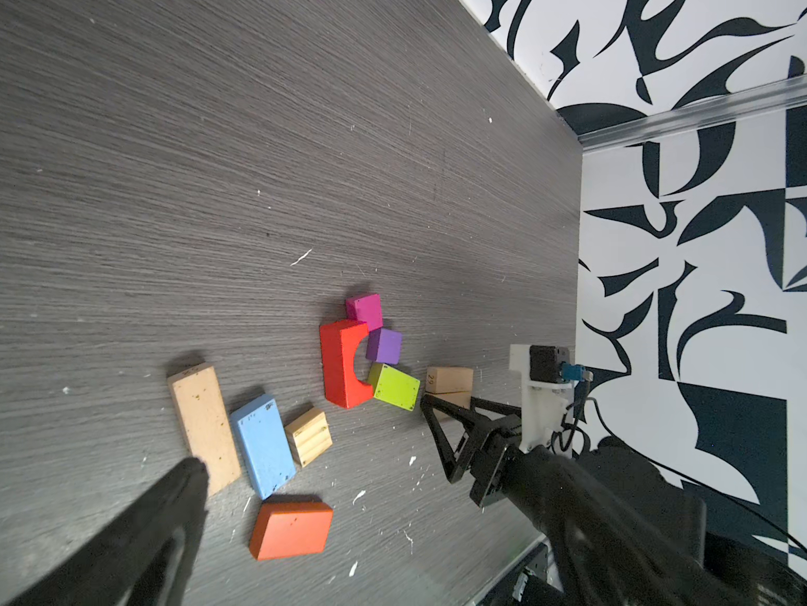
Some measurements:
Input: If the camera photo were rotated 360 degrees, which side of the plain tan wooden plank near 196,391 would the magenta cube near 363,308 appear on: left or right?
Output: right
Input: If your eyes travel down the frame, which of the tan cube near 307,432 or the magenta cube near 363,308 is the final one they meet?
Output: the tan cube
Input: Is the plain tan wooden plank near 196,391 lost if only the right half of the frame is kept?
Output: yes
